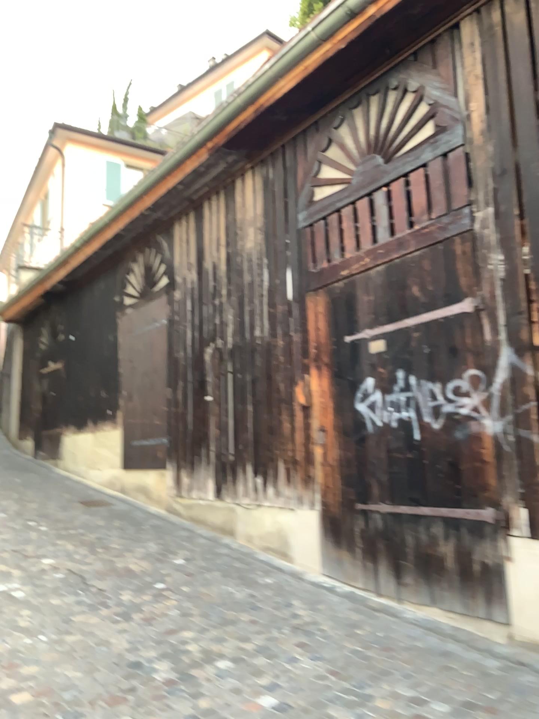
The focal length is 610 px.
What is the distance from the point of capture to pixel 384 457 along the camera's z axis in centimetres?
470

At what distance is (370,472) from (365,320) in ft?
4.01

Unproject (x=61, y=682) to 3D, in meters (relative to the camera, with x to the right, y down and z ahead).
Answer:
(-1.11, 1.73, 3.23)

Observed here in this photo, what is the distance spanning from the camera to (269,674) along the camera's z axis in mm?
3371

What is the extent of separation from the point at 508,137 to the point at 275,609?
143 inches

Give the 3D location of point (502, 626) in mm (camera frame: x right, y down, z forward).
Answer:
(1460, 1692, 3812)

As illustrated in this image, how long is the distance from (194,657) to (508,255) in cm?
313

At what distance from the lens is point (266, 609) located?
4398 millimetres

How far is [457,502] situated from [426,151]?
2547mm

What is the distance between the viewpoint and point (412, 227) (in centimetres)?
459

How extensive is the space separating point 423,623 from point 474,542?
69 cm

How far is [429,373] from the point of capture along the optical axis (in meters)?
4.38

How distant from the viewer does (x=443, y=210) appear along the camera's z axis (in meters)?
4.34

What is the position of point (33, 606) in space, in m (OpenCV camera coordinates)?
(-1.70, 1.79, 4.34)

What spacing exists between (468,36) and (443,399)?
2.53 metres

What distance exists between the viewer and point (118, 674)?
333 cm

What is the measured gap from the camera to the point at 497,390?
389 centimetres

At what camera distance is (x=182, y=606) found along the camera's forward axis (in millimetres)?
4410
